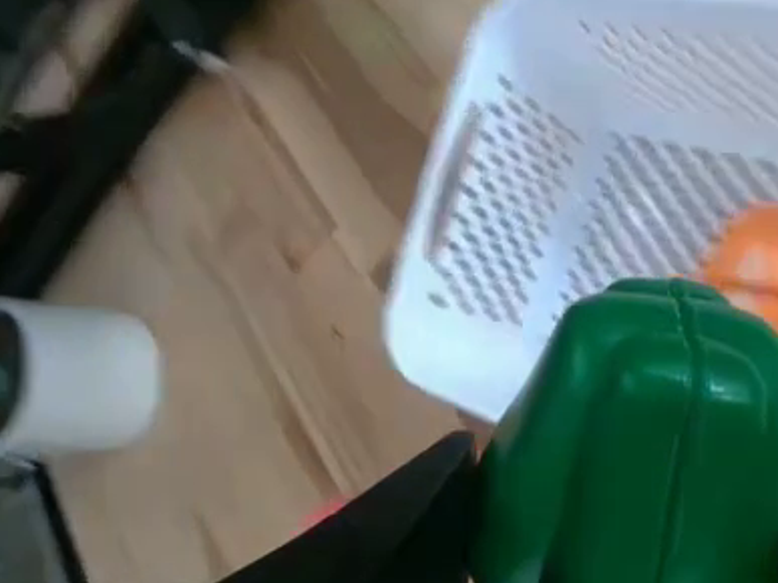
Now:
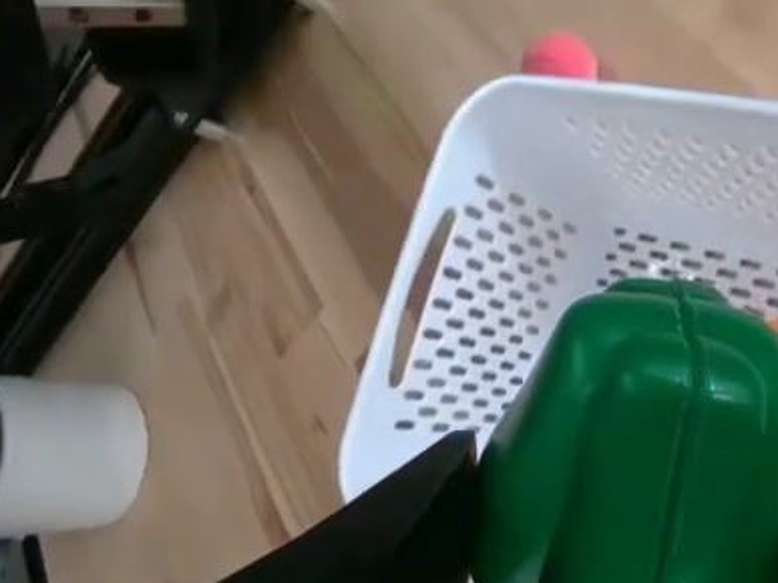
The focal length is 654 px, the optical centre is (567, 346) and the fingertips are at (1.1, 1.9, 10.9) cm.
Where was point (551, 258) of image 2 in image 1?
[559, 161]
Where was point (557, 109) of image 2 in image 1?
[572, 14]
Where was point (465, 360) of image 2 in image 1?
[487, 246]
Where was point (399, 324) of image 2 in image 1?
[431, 213]
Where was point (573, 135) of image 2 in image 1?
[585, 41]
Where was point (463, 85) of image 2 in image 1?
[464, 11]
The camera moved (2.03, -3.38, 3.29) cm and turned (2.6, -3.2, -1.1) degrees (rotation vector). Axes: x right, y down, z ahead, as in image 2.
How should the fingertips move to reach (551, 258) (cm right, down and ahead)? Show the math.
In image 1: (559, 161)
Lens distortion: small
With the camera's turn undone = (559, 161) rotated by (-2.6, 3.2, 1.1) degrees = (599, 193)
Disparity in y = 193 - 258 = -65 px
Pixels from centre = 193 - 346 = -153 px
Depth = (focal length * move down - pixels from centre * move ahead) / disparity = (654 * (-3.38) - (-153) * 3.29) / (-65) = (-2210.52 - (-503.37)) / (-65) = -1707.15 / (-65) = 26.3 cm
Right of the camera = (x - centre x) * depth / focal length = (551 - 567) * 26.3 / 654 = -0.6 cm
Down from the camera = (y - centre y) * depth / focal length = (258 - 346) * 26.3 / 654 = -3.5 cm
From the fingertips = (right, down, depth) - fingertips = (-0.6, -3.5, 26.3) - (1.1, 1.9, 10.9) = (-1.7, -5.4, 15.4) cm
Between the fingers? no
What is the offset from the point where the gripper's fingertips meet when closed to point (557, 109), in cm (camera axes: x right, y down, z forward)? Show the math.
In image 1: (572, 14)
Lens distortion: small
With the camera's turn undone = (572, 14) rotated by (-2.6, 3.2, 1.1) degrees = (614, 50)
Disparity in y = 50 - 109 = -59 px
Pixels from centre = 50 - 346 = -296 px
Depth = (focal length * move down - pixels from centre * move ahead) / disparity = (654 * (-3.38) - (-296) * 3.29) / (-59) = (-2210.52 - (-973.84)) / (-59) = -1236.68 / (-59) = 21.0 cm
Right of the camera = (x - centre x) * depth / focal length = (557 - 567) * 21.0 / 654 = -0.3 cm
Down from the camera = (y - centre y) * depth / focal length = (109 - 346) * 21.0 / 654 = -7.6 cm
From the fingertips = (right, down, depth) - fingertips = (-0.3, -7.6, 21.0) - (1.1, 1.9, 10.9) = (-1.4, -9.5, 10.1) cm
Between the fingers? no
